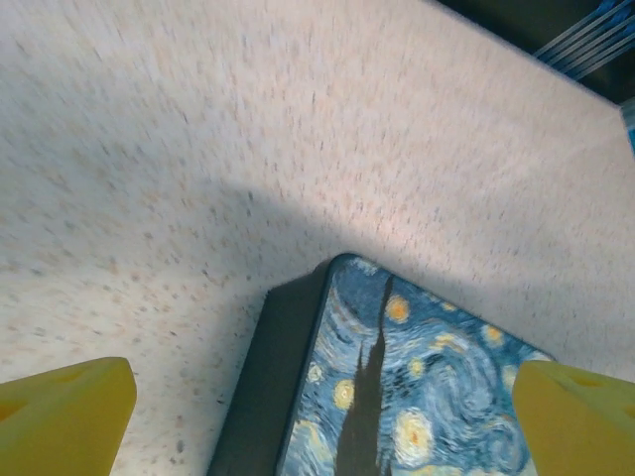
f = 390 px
- i need the depth for the spot at (380,119)
Tell me briefly.
- Approximately 32.9 centimeters.
- i need the depth for the spot at (539,44)
Tell me briefly.
- Approximately 53.4 centimeters.
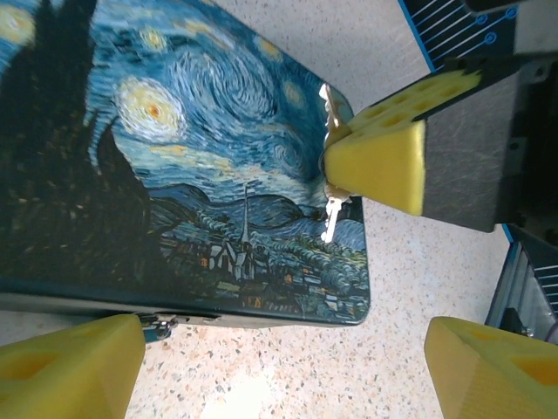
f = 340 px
- i need the depth for the spot at (299,398)
Tell me briefly.
- Approximately 20.5 centimeters.
- i need the depth for the spot at (527,259)
Tell me briefly.
- Approximately 64.4 centimeters.
